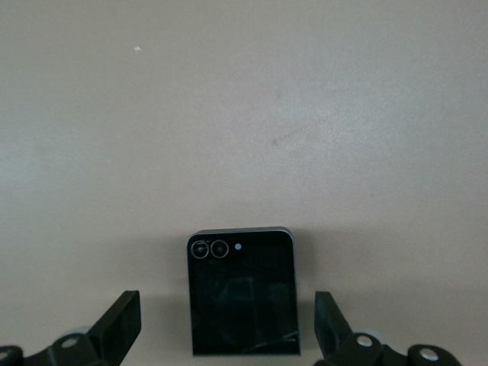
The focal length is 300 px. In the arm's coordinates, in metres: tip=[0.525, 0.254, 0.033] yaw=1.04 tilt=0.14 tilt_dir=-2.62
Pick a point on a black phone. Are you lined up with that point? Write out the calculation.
Black phone: at (241, 268)
Where the gripper would land: (233, 286)
Offset right in the image ≈ 0.005 m
Offset up in the image ≈ 0.011 m
Image right, in the arm's axes = (cos(yaw), sin(yaw)) = (cos(1.04), sin(1.04)) = (0.506, 0.862)
Image up, in the arm's axes = (-sin(yaw), cos(yaw)) = (-0.862, 0.506)
Move = offset right · image right + offset up · image up = 0.005 · (0.506, 0.862) + 0.011 · (-0.862, 0.506) = (-0.007, 0.010) m
New position = tip + move = (0.525, 0.254) + (-0.007, 0.010) = (0.518, 0.264) m
Distance to move = √((-0.007)² + 0.010²) = 0.012 m
Lined up (within 0.02 m)? 0.012 < 0.02, so yes
